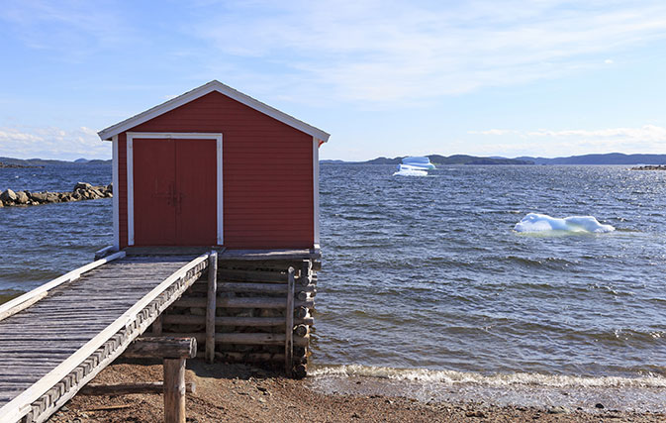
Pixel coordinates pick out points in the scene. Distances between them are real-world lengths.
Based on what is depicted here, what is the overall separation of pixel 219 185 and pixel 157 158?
1435 mm

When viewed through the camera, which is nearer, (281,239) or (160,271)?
(160,271)

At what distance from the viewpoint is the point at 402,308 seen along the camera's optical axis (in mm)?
16516

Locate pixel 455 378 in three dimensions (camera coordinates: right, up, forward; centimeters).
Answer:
(251, -342, 1155)

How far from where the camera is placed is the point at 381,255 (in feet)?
81.8

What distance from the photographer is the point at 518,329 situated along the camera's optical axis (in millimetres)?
14812

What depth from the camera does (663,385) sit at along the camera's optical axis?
11391 mm

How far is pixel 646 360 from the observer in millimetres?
12828

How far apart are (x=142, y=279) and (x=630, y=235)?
30892 mm

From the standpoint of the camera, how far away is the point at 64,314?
761 cm

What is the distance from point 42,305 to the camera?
813cm

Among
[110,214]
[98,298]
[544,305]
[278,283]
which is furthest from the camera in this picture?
[110,214]

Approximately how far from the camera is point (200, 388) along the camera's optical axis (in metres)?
9.70

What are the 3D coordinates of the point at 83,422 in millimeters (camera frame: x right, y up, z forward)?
(-3323, -2809, 7523)

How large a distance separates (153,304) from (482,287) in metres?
13.5

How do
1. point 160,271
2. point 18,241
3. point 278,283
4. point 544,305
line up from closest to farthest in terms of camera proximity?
point 160,271, point 278,283, point 544,305, point 18,241

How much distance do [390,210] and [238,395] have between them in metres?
36.8

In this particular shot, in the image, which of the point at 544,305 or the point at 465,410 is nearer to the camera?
the point at 465,410

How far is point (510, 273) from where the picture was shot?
21547mm

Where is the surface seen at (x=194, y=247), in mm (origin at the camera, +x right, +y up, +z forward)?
(-3060, -787, 12469)

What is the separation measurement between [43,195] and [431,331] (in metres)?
48.2

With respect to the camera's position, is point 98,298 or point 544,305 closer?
point 98,298

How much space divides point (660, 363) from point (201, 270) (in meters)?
10.3
